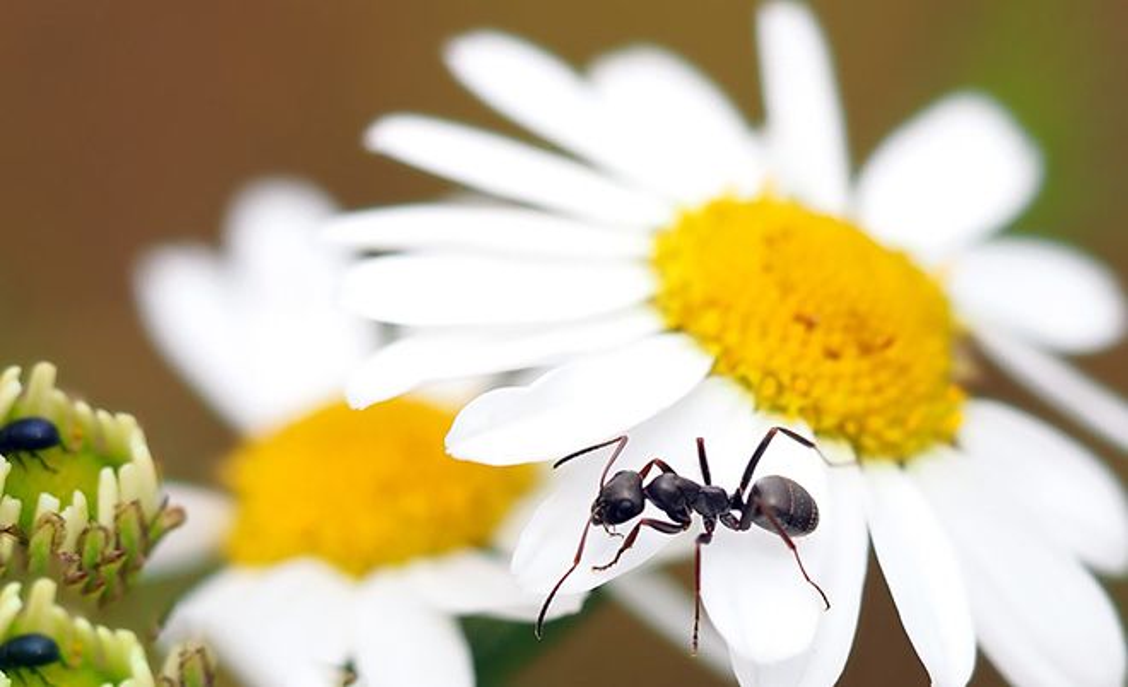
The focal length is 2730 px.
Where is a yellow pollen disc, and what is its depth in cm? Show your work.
Location: (364, 491)
Opposite edges: (235, 494), (532, 481)
Span in the image = √((532 - 235)² + (494 - 481)²) = 297 px
Physical span ≈ 1.1 cm
Distance from the camera = focal length · physical span / span in the image = 2730 · 1.1 / 297 = 10.1 cm
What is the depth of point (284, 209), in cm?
13.3
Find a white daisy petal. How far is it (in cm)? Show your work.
Location: (481, 231)
Opposite edges: (330, 224), (648, 241)
Span in the image = √((648 - 330)² + (241 - 224)²) = 318 px
Physical span ≈ 1.1 cm
Distance from the camera = focal length · physical span / span in the image = 2730 · 1.1 / 318 = 9.4 cm
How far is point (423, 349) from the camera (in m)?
0.090
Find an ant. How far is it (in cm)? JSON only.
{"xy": [696, 499], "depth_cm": 8.8}
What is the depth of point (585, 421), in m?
0.087
